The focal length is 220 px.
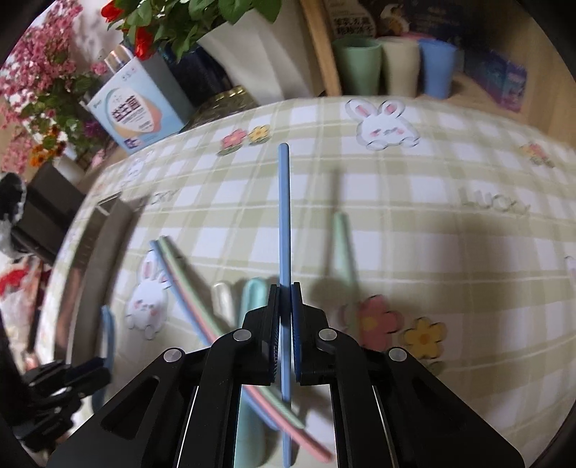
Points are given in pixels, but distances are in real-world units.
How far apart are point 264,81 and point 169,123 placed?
299 mm

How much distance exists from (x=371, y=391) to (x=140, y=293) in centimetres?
23.5

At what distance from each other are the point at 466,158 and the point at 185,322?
1.033 feet

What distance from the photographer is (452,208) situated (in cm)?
14.6

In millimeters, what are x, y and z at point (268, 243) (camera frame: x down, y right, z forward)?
(4, -13, 182)

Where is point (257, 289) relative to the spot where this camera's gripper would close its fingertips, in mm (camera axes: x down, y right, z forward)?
(-2, -20, 21)

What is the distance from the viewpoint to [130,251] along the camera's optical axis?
0.24 m

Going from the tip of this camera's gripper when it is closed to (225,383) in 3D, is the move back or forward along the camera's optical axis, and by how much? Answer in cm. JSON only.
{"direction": "back", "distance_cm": 7.5}

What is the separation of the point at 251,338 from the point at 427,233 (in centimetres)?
14.5

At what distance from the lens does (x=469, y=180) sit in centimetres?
15.2

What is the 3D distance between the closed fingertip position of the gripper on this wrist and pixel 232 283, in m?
0.06

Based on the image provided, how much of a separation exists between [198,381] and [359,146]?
0.23 meters

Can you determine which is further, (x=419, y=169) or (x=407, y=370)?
(x=419, y=169)

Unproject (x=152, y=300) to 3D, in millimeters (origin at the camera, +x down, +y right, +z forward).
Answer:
(62, -133, 189)

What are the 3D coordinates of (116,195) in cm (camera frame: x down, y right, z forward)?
(-6.4, -24.5, 25.4)

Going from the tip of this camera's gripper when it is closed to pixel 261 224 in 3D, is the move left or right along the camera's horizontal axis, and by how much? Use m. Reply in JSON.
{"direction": "left", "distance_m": 0.021}

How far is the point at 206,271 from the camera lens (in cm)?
18.6

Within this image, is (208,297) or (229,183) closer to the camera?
(208,297)

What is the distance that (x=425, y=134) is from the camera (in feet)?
0.64

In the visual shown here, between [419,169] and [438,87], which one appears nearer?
[419,169]

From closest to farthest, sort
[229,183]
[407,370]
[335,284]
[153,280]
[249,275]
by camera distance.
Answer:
1. [407,370]
2. [335,284]
3. [249,275]
4. [153,280]
5. [229,183]

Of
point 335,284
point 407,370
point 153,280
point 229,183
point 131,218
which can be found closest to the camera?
point 407,370

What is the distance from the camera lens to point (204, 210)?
228 mm

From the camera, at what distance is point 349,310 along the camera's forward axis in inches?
5.37

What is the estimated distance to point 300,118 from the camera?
25.6 cm

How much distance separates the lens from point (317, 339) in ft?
0.25

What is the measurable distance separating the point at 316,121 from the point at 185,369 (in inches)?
10.81
